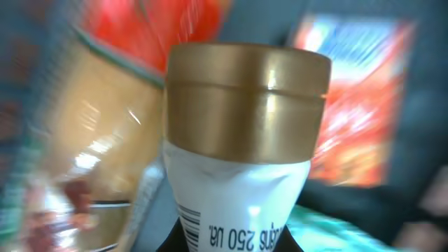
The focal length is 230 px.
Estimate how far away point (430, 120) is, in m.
0.12
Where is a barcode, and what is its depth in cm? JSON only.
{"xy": [190, 216], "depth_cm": 6.5}
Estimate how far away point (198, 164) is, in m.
0.07
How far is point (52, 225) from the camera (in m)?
0.13
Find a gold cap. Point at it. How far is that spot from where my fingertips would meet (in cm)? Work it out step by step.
Where the fingertips would meet: pixel (222, 207), depth ≈ 9.5 cm
Gold cap: pixel (246, 89), depth ≈ 6.3 cm
Ahead = object depth - fingertip depth = 6.3 - 9.5 = -3.2 cm
Right of the fingertips ≈ 0.7 cm
Down from the fingertips ≈ -4.4 cm
Total distance = √(ahead² + right² + down²) = √((-3.2)² + 0.7² + (-4.4)²) = 5.5 cm
